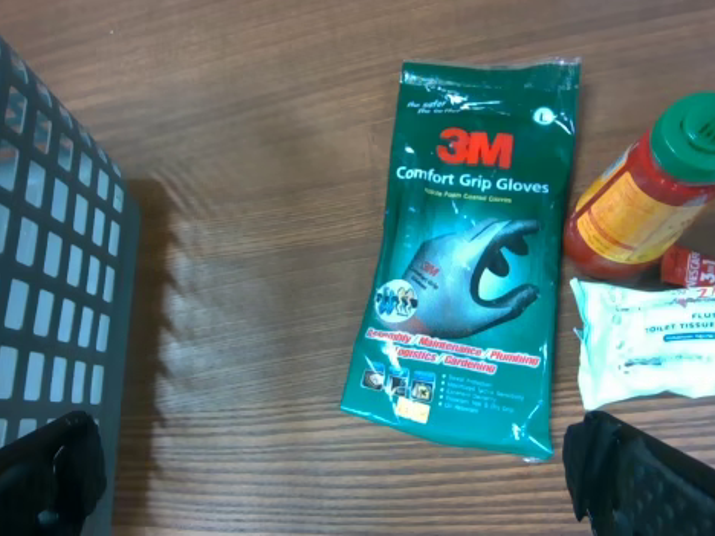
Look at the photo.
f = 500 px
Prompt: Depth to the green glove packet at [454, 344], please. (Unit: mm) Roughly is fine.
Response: 337

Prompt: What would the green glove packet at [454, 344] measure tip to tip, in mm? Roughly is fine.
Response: 291

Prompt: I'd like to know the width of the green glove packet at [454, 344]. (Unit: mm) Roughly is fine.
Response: 123

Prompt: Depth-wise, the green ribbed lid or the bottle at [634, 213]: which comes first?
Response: green ribbed lid

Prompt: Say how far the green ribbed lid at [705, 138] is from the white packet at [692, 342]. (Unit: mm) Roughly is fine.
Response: 144

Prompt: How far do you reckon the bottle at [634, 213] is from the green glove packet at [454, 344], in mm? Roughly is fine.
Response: 136

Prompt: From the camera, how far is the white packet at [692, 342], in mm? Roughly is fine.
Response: 297

